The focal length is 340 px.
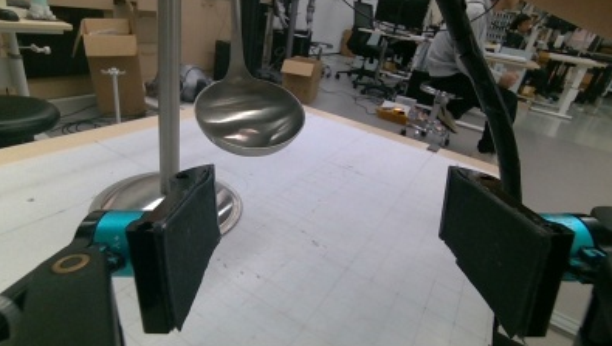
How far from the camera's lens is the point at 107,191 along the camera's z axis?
35.0cm

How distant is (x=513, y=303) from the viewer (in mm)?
74

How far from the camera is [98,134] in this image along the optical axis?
480mm

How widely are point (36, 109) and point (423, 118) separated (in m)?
2.693

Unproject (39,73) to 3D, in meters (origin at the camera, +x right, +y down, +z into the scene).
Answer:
(-1.632, -0.607, 1.995)

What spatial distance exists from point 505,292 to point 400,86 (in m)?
4.386

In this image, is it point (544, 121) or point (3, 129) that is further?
point (544, 121)

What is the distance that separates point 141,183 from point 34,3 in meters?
1.520

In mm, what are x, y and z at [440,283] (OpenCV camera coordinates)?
(124, 101, 312)

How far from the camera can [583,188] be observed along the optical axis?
2.394 m

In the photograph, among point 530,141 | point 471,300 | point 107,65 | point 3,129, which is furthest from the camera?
point 530,141

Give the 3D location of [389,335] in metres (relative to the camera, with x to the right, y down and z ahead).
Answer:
(0.062, 0.121, 0.252)

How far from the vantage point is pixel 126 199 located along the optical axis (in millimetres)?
339

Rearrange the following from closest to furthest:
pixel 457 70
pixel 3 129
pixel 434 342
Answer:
1. pixel 434 342
2. pixel 3 129
3. pixel 457 70

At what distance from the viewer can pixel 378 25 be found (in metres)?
4.242

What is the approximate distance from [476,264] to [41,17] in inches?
72.83

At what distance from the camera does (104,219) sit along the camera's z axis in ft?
0.246

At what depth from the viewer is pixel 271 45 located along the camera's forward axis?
4283mm

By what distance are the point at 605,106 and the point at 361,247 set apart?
6314 mm

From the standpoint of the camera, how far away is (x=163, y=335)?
0.221 meters

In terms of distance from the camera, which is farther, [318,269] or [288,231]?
[288,231]

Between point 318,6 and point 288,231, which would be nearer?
point 288,231

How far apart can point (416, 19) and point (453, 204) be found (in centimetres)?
403.5
